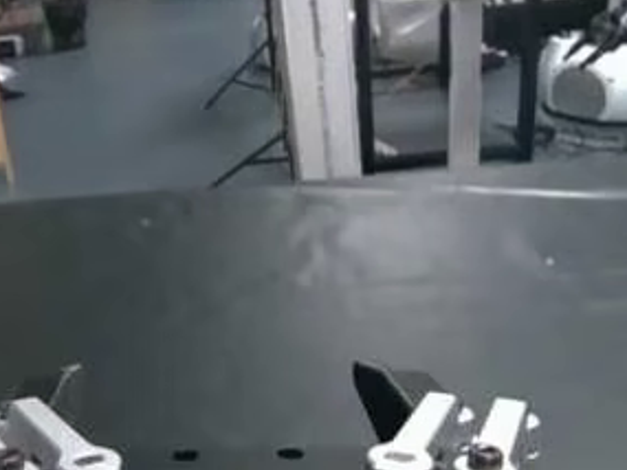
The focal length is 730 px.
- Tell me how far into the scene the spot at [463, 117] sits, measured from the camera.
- ~1.52 metres
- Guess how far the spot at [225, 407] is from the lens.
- ~0.37 metres
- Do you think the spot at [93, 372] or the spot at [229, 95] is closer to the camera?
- The spot at [93, 372]
